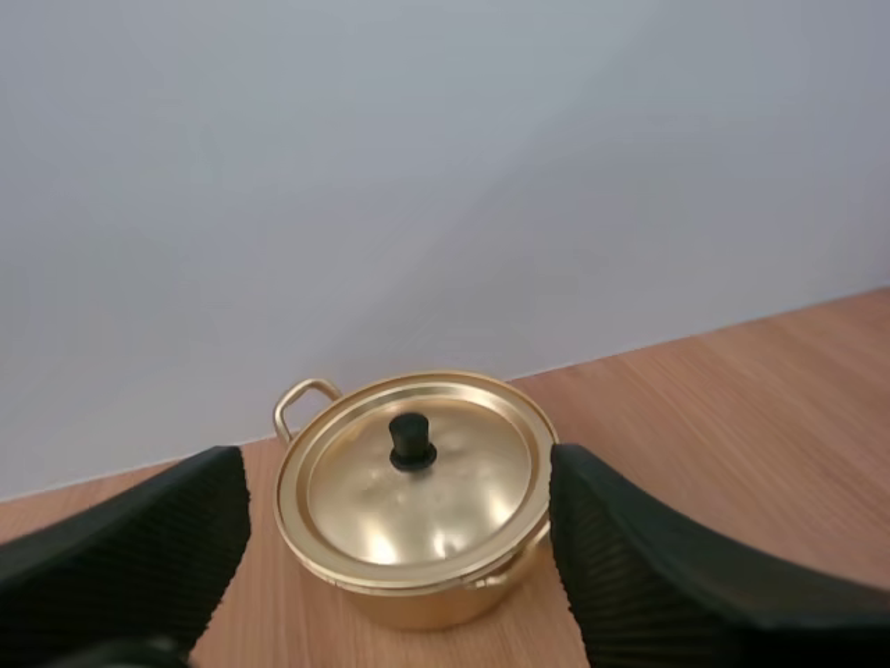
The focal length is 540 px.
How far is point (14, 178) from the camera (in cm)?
32.8
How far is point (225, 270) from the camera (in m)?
0.39
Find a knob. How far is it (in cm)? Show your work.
Position in the image: (408, 437)
Edge pixels: (411, 412), (413, 470)
Size in pixels = √((413 − 411)² + (470 − 412)²) = 58 px
Physical size ≈ 3.3 cm
Distance = focal length × physical size / size in pixels = 540 × 3.3 / 58 = 30.7 cm
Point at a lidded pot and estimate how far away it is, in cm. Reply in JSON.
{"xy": [417, 601], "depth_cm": 27.1}
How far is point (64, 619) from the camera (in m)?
0.07
